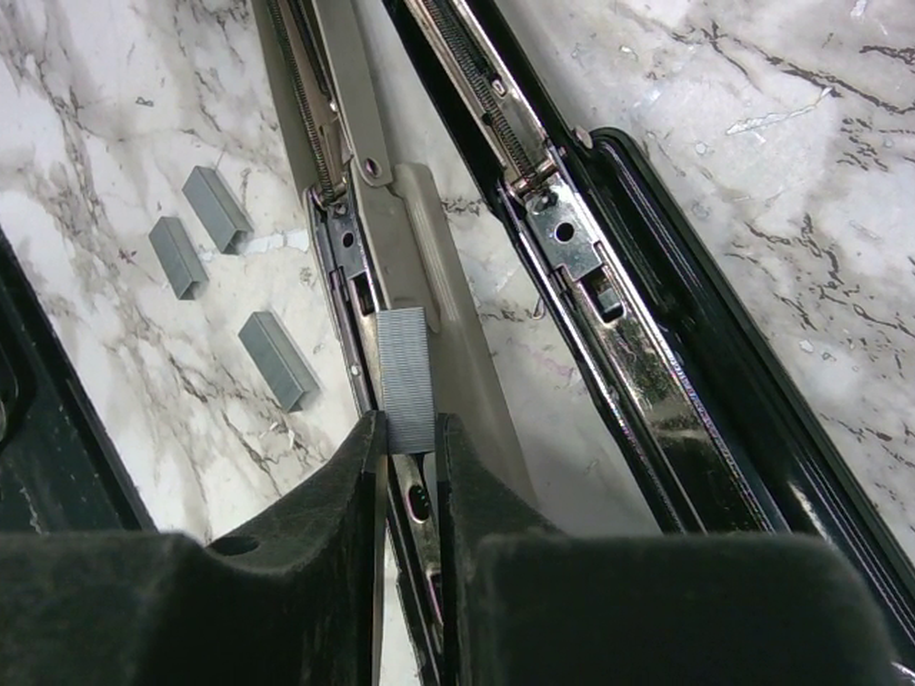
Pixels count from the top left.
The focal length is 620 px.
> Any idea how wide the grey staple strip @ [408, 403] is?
1.2 centimeters
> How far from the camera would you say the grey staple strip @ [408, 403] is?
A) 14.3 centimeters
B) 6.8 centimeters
A
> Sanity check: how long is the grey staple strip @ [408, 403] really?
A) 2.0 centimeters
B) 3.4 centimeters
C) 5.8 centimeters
B
